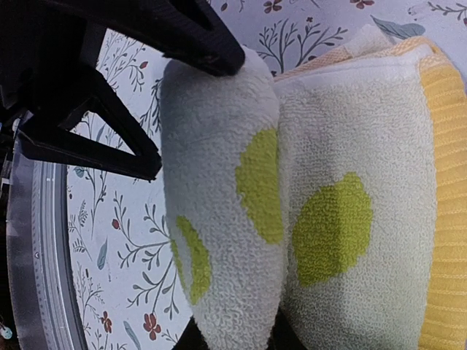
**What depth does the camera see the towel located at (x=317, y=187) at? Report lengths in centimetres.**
approx. 8.7 centimetres

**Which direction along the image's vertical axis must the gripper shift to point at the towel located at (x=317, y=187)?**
up

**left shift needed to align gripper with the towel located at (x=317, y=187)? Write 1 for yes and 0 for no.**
0

